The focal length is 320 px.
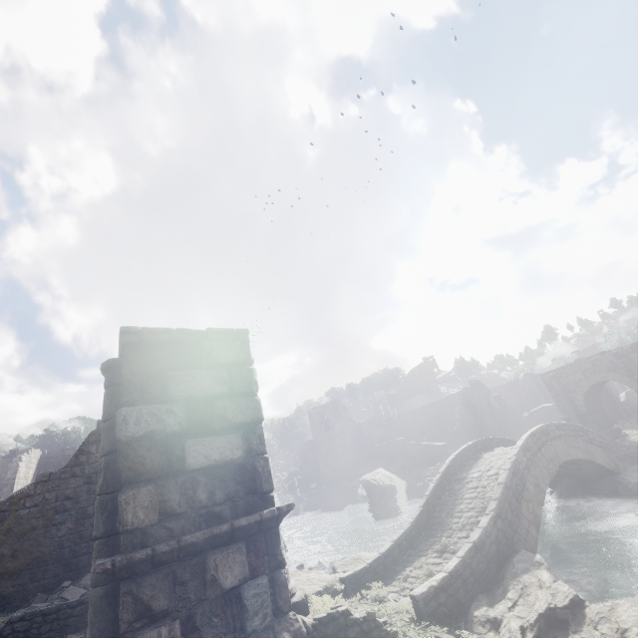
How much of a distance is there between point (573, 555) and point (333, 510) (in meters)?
29.3

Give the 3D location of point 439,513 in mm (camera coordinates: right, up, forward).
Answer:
(5263, -8539, 13977)

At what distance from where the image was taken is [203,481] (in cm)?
565

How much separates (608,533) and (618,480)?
8.03 ft

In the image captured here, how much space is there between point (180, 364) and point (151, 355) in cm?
57

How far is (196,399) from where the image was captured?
625cm

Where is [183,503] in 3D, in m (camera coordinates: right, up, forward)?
(-2.27, -3.11, 5.36)

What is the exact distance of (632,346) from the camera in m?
22.6

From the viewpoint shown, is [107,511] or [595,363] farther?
[595,363]

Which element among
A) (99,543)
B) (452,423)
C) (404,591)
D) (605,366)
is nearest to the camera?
(99,543)

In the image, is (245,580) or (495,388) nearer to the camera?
(245,580)

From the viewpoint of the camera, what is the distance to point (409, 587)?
10633mm

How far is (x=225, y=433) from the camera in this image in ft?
20.4

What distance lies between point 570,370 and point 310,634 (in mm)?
29276

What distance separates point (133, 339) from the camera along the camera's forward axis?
243 inches

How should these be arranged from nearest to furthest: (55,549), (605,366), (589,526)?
(55,549), (589,526), (605,366)

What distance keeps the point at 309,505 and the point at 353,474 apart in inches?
313

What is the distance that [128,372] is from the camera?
5.88 meters

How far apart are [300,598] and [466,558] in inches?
254

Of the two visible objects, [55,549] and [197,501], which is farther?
[55,549]

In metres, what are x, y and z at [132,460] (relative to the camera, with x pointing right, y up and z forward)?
(-3.07, -2.32, 5.25)

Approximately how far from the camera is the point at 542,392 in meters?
45.6

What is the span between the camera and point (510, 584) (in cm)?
890
